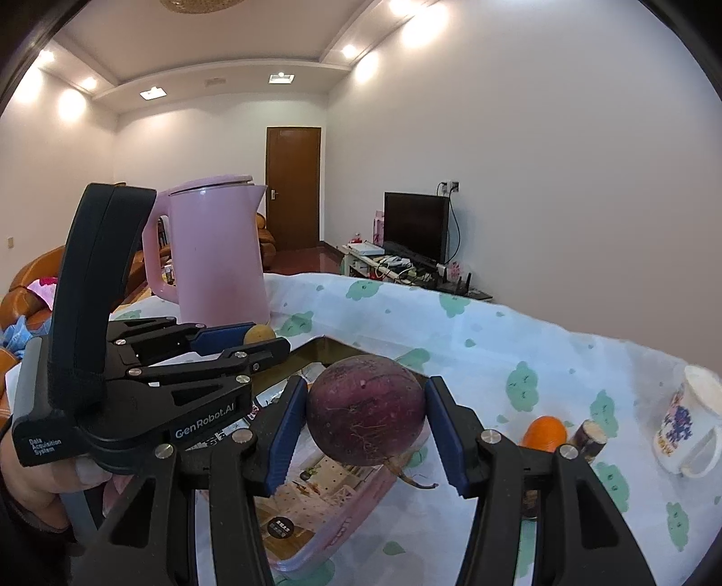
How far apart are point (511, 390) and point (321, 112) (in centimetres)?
477.5

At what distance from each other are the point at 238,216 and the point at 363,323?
0.719 ft

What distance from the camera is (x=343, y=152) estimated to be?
10.522 feet

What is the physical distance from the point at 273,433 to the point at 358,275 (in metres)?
2.40

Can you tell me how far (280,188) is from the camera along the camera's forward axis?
3.87 metres

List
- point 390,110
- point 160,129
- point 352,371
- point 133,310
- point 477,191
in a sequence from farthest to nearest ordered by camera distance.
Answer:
point 160,129 > point 390,110 > point 477,191 > point 133,310 > point 352,371

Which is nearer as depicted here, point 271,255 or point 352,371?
point 352,371

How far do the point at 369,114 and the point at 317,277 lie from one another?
2.89 metres

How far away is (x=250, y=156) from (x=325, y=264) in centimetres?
214.7

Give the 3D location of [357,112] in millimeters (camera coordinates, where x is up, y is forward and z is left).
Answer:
(2377, 2709, 97)

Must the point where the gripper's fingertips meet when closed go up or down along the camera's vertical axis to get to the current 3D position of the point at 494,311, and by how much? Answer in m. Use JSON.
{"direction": "up", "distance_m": 0.036}

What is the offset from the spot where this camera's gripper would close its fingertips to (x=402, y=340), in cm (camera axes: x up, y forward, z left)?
(-0.2, 22.9, -4.8)

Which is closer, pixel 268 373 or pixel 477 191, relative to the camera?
pixel 268 373

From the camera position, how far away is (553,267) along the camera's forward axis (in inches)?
43.69

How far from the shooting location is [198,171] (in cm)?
325.8

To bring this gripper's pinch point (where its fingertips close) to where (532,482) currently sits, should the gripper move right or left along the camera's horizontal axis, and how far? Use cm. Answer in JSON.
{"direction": "right", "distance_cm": 4.9}

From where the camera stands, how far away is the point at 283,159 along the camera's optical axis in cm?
371.8

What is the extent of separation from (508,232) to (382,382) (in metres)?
1.52

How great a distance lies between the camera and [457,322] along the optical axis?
346 mm

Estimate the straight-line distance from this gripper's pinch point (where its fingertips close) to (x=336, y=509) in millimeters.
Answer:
113

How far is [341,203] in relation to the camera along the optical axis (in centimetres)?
349.5

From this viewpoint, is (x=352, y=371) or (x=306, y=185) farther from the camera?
(x=306, y=185)

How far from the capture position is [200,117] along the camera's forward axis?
2906 millimetres

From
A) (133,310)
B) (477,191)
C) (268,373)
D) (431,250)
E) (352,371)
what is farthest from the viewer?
(431,250)

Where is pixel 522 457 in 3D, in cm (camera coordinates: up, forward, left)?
(-4.2, 6.2, -4.5)

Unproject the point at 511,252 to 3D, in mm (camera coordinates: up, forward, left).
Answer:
(317, 1339, -797)

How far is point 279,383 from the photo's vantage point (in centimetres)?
27.3
